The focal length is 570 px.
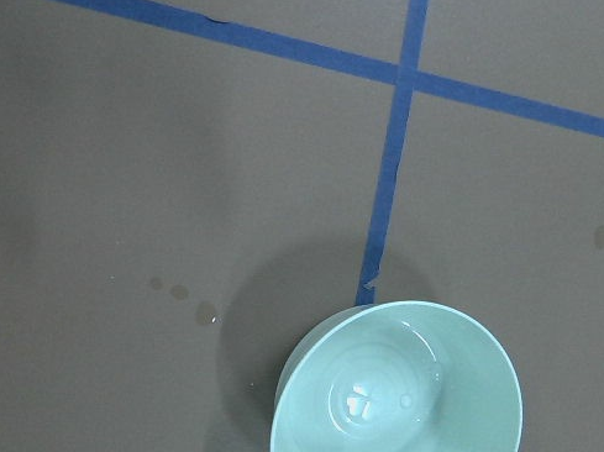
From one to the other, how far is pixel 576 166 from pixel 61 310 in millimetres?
269

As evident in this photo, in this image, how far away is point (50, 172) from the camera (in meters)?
0.250

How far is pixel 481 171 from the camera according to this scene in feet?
0.968

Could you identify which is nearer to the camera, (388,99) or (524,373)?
(388,99)

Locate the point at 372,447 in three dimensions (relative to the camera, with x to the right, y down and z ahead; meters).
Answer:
(0.036, 0.113, 0.289)

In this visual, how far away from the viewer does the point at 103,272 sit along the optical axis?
259 millimetres

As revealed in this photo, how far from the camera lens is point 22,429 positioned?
10.08 inches

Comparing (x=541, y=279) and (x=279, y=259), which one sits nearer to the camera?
(x=279, y=259)

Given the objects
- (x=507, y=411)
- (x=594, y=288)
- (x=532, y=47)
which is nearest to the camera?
(x=507, y=411)

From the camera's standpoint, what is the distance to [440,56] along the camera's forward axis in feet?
0.932

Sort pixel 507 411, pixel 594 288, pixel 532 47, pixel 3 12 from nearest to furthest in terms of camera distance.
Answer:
pixel 3 12
pixel 507 411
pixel 532 47
pixel 594 288

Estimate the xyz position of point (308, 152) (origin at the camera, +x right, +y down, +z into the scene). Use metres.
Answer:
(0.003, -0.035, 0.274)

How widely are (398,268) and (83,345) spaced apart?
0.154 m

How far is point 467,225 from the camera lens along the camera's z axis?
29.6 centimetres

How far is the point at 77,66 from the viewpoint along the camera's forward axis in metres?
0.249

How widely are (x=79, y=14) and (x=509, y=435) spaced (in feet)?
0.881

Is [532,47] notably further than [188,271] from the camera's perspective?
Yes

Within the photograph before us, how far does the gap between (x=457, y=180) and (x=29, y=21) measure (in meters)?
0.210

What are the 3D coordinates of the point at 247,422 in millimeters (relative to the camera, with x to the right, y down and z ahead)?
(-27, 96, 279)

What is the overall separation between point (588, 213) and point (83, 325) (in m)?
0.266

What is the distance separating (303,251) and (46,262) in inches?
4.54

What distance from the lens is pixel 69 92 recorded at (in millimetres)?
249

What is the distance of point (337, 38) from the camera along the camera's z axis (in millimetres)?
272
